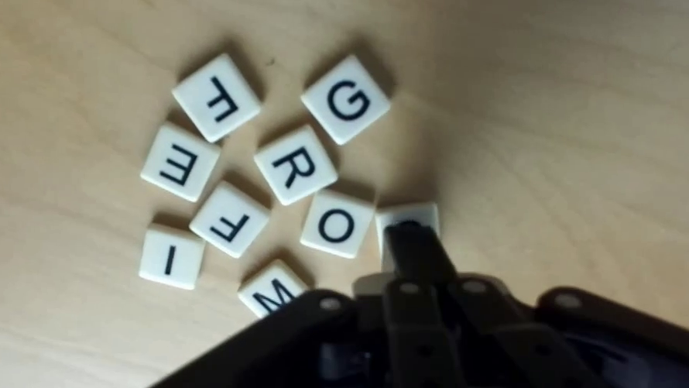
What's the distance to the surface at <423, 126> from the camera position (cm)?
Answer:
Roughly 16.5 centimetres from the viewpoint.
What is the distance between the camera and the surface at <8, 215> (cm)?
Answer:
Maybe 17.2 centimetres.
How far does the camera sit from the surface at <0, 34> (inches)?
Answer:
5.9 inches.
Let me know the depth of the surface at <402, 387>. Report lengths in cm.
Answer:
8.9 centimetres, roughly.
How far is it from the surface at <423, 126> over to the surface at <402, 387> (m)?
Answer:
Straight line: 0.092 metres.
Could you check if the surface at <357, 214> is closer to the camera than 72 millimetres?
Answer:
No.
